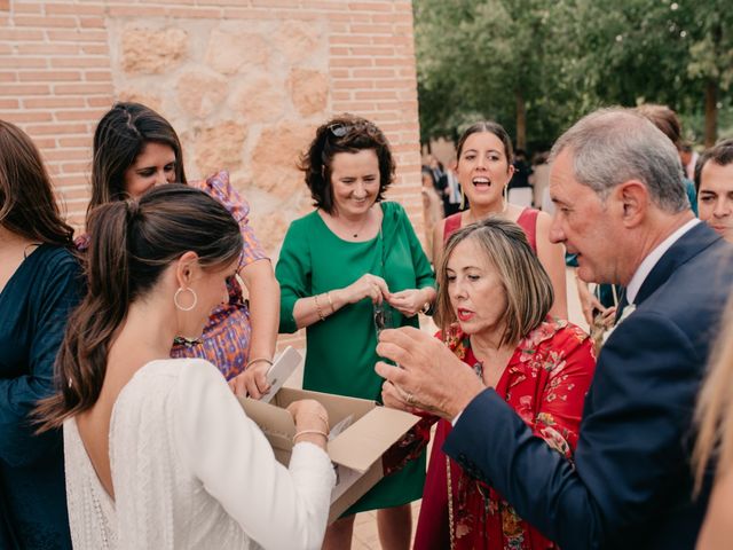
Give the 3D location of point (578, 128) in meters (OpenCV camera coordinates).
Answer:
(0.56, -0.39, 1.70)

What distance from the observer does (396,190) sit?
18.8 feet

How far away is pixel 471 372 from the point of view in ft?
5.51

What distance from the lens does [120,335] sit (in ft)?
5.26

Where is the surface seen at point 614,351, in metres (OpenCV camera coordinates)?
(0.52, 0.16, 1.34)

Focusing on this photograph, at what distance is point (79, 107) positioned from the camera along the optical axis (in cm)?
467

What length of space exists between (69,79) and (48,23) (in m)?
0.38

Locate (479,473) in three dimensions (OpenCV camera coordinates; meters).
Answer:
(0.28, 0.50, 1.61)

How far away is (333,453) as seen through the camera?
1743 mm

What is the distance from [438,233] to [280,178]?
211cm

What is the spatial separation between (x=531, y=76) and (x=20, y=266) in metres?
21.6

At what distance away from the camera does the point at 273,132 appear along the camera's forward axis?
5285mm

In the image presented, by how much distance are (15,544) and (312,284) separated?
1.64 metres

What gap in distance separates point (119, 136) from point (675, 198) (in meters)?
1.92

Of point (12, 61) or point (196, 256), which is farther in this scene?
point (12, 61)

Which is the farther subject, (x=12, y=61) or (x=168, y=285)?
(x=12, y=61)

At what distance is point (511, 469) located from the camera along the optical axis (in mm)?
1470

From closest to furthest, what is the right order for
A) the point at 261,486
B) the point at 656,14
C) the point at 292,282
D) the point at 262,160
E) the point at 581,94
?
the point at 261,486, the point at 292,282, the point at 262,160, the point at 656,14, the point at 581,94

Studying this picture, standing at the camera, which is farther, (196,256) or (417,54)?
(417,54)

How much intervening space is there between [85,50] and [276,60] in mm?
1433

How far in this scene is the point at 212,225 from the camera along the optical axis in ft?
5.65

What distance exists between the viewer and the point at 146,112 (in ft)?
8.22

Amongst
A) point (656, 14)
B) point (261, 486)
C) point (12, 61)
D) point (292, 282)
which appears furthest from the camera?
point (656, 14)
